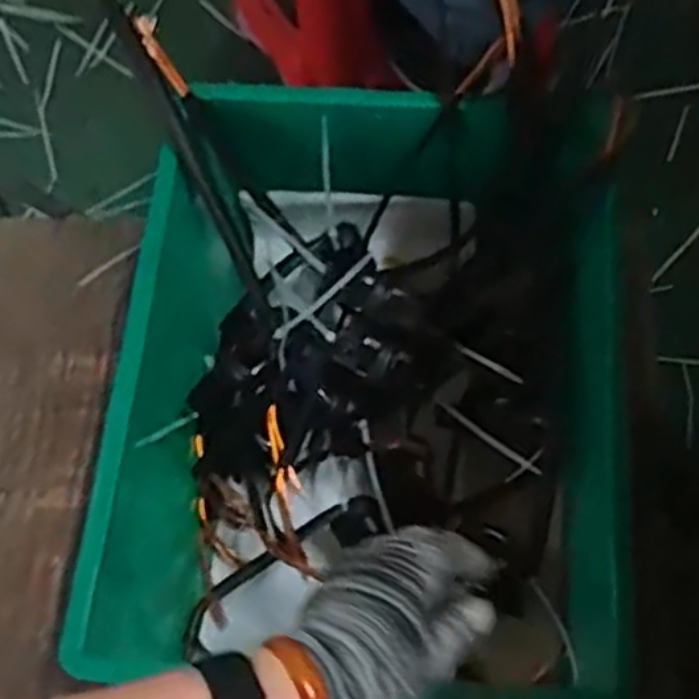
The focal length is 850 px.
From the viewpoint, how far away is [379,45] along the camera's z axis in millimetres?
1043

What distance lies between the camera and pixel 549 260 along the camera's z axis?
2.646ft

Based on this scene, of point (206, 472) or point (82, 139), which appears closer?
point (206, 472)

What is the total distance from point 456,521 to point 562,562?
0.117m

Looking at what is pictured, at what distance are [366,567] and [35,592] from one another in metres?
0.536

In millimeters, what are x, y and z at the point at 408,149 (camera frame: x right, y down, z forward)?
(57, -185, 810)

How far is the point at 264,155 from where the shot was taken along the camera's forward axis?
0.826 metres

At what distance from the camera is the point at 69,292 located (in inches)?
39.04

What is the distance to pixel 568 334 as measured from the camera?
31.22 inches

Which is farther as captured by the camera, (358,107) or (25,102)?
(25,102)

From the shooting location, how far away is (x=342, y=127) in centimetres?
79.7

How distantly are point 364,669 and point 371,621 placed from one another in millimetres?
25

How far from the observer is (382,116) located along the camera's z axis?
788mm

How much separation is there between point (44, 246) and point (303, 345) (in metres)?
0.411

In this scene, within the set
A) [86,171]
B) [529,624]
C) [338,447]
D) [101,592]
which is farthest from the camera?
[86,171]

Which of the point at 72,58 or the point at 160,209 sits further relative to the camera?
the point at 72,58

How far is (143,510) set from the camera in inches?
29.04

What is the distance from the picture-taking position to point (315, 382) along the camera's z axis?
77.2cm

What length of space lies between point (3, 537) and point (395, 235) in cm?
51.4

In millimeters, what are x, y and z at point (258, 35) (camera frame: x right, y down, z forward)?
(-113, -395, 1128)

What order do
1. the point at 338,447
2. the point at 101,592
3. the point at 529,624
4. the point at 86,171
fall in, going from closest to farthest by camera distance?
the point at 101,592
the point at 529,624
the point at 338,447
the point at 86,171

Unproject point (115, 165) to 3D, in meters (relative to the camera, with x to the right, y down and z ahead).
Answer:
(-0.327, -0.257, 1.261)

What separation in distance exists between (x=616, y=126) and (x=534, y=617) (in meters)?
0.439
